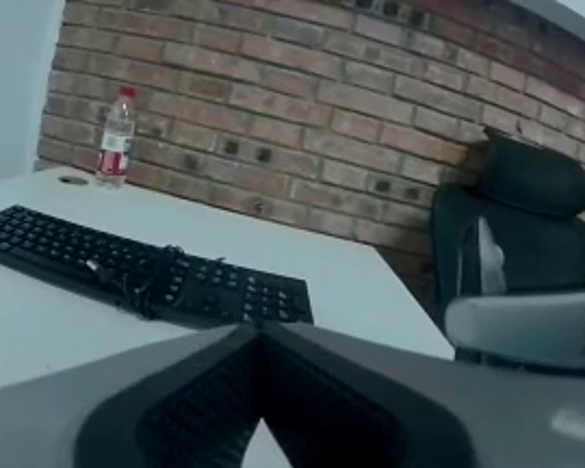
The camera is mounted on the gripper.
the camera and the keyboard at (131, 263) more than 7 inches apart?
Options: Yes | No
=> Yes
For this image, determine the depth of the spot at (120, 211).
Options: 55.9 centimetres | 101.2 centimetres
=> 55.9 centimetres
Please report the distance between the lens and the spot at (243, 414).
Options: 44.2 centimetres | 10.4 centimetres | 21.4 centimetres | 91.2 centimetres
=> 10.4 centimetres
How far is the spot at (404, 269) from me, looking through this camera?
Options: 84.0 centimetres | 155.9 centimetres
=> 84.0 centimetres
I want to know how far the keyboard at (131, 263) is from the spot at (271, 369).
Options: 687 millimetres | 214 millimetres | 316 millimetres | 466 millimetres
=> 316 millimetres
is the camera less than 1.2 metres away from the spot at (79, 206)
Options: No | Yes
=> Yes
